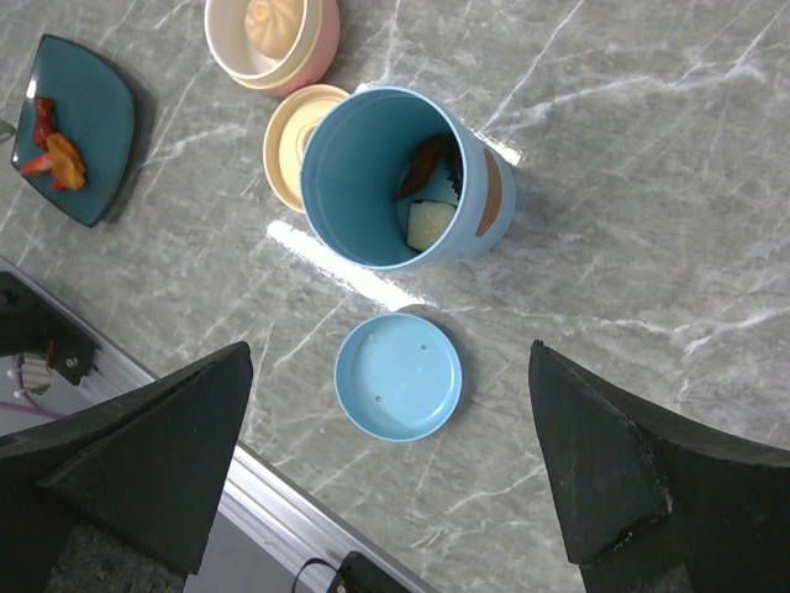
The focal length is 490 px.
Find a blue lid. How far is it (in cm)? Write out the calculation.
Location: (399, 379)
Edge pixels: (335, 378), (462, 378)
Size in pixels = 462 - 335 = 127 px
Real size ≈ 11.3 cm
Distance = focal length * real size / size in pixels = 490 * 11.3 / 127 = 43.6 cm
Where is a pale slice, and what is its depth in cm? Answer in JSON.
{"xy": [428, 216], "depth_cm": 40.1}
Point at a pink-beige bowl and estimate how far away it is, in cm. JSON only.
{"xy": [303, 67], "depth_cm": 41.7}
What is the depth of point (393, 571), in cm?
48.5
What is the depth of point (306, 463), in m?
0.51
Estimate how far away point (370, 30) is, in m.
0.43
